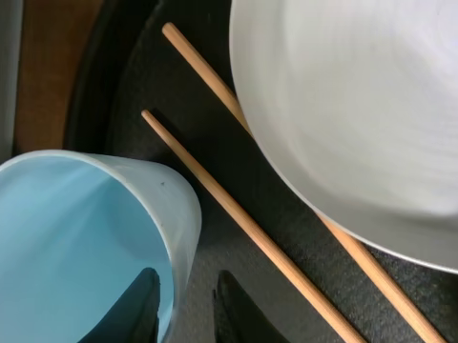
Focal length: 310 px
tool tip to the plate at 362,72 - 11.5 centimetres
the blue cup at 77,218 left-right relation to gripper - Left
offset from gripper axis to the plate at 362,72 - Right 7.6 centimetres / up 5.5 centimetres
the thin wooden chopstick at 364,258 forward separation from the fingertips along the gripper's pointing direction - 3.5 centimetres
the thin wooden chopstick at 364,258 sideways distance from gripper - Right 7.8 centimetres
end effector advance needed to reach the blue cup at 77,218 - 4.9 centimetres
